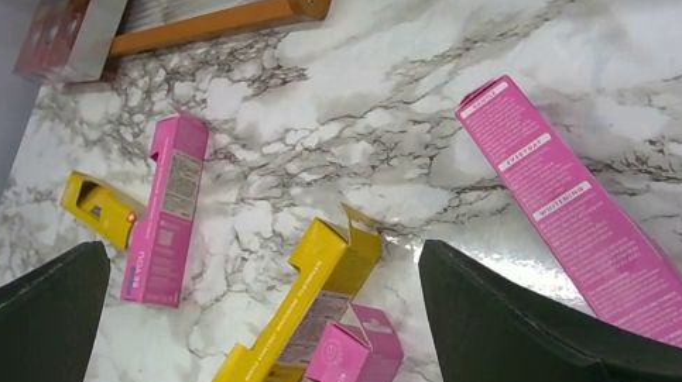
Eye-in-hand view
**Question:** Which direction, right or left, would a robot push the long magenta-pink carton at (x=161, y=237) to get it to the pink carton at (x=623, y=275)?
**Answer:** Right.

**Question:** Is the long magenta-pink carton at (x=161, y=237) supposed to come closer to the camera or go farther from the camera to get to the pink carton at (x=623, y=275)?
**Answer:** Closer.

